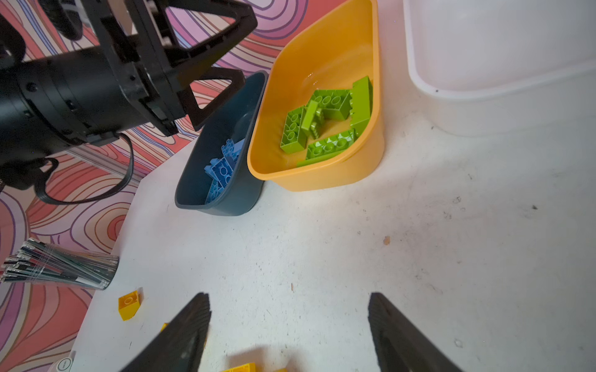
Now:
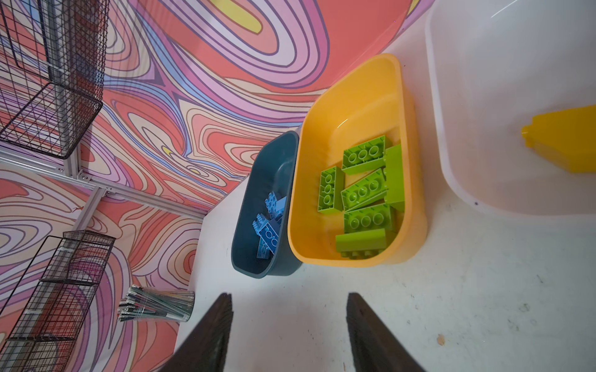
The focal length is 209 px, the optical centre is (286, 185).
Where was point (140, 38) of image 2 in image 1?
out of view
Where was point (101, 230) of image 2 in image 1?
out of view
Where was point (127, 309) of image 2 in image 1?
[16, 265]
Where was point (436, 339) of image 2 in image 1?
[382, 241]
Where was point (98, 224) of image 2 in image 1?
out of view
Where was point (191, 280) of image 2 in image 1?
[116, 246]
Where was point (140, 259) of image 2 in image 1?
[45, 215]
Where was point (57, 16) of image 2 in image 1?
out of view
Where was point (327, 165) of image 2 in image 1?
[294, 108]
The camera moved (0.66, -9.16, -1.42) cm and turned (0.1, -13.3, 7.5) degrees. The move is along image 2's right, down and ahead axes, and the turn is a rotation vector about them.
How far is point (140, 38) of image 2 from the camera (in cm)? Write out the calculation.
Match in image 1: out of view, so can't triangulate
Depth ≈ 39.7 cm
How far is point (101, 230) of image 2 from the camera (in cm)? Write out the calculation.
Match in image 1: out of view, so can't triangulate
Depth ≈ 72.5 cm
